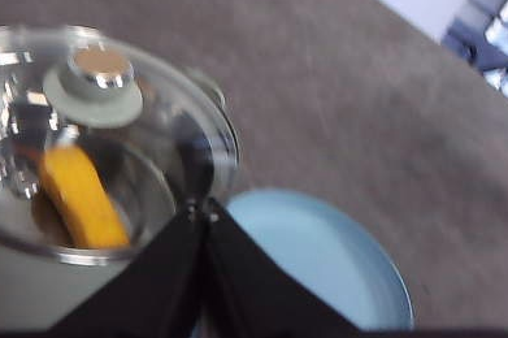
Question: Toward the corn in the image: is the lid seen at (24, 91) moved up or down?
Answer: down

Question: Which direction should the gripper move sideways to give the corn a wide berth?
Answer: right

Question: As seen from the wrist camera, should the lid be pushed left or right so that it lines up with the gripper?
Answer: right

